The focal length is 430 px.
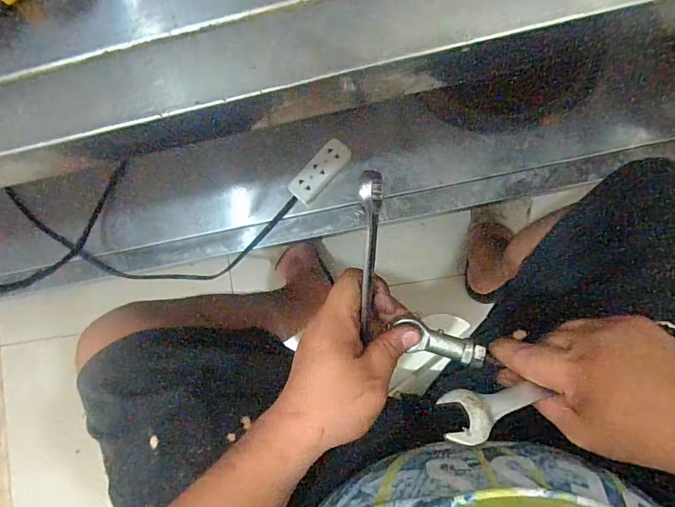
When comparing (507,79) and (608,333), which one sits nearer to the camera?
(608,333)

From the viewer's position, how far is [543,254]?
1.608 feet

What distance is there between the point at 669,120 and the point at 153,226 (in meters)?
0.824

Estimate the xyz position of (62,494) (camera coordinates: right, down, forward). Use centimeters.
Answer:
(-69.1, 60.5, 108.8)

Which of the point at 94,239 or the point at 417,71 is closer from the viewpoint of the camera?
the point at 417,71

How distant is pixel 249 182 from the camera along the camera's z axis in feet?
2.307

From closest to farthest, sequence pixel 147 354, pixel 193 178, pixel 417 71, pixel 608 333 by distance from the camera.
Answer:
pixel 608 333
pixel 147 354
pixel 417 71
pixel 193 178

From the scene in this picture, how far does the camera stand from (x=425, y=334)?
33.7 centimetres

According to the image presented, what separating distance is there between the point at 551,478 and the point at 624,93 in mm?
600

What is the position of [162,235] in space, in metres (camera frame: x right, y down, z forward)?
(-0.297, -0.031, 0.734)

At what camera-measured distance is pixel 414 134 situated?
672 millimetres

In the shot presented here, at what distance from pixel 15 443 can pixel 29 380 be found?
0.154m

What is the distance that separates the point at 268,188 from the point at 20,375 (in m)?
0.842

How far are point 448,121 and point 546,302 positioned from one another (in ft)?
1.073

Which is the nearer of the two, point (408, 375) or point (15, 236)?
point (408, 375)

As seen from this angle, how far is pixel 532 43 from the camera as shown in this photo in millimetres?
630

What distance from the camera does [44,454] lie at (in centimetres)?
107.3

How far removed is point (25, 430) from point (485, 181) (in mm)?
1188

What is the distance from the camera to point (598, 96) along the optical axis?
651 millimetres

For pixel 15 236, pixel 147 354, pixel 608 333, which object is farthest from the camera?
pixel 15 236

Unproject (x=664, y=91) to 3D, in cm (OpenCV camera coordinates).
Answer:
(47.8, -23.6, 63.2)

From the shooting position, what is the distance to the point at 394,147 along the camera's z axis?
674 mm

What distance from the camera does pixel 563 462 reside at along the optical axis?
0.311m
